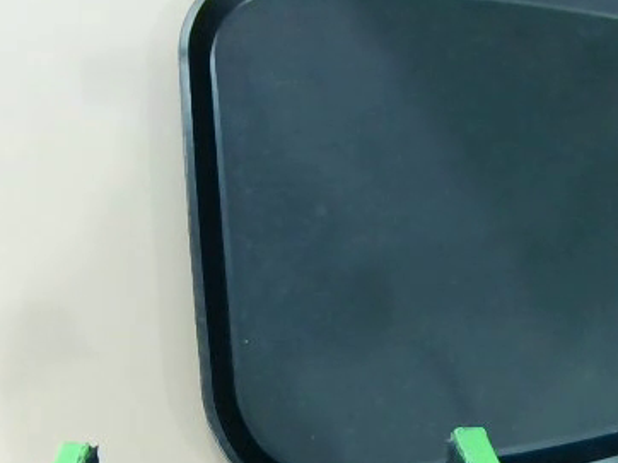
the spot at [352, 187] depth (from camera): 28 cm
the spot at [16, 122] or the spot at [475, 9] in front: the spot at [16, 122]
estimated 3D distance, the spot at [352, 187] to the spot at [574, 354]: 14 cm
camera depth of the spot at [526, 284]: 28 cm
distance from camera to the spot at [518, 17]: 32 cm
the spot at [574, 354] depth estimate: 28 cm
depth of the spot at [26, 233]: 25 cm
